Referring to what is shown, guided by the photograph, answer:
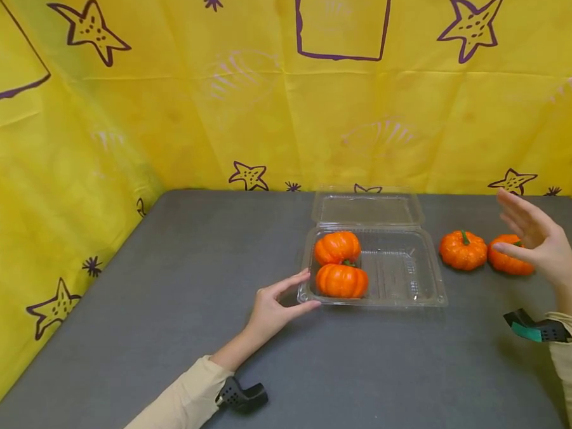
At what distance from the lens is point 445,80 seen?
1.596 feet

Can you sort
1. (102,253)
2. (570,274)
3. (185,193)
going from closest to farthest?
1. (570,274)
2. (102,253)
3. (185,193)

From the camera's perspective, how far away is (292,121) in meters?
0.597

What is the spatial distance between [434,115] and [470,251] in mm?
302

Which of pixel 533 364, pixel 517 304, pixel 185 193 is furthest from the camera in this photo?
pixel 185 193

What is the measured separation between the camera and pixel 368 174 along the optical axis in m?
0.671

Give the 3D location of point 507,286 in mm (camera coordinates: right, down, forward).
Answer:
(387, 142, 465)

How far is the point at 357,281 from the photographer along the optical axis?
44.7cm

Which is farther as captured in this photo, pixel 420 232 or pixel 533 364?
pixel 420 232

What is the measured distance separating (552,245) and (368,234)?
32.5cm

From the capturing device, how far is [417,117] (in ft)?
1.802

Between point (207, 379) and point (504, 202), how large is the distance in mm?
452

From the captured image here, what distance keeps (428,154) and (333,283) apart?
390 mm

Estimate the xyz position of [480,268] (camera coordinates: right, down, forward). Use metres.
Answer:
(0.362, 0.115, 0.501)

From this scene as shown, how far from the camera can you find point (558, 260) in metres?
0.292

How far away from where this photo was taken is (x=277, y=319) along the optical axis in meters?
0.437

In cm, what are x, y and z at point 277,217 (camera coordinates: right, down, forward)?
(-1.7, 0.7, 69.3)

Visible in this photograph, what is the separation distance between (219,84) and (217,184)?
11.06 inches

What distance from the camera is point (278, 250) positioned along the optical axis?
0.607 metres

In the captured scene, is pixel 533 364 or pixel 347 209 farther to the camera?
pixel 347 209

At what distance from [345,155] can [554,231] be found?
425mm

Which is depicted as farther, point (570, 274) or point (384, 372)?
point (384, 372)

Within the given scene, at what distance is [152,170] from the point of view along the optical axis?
0.761 metres
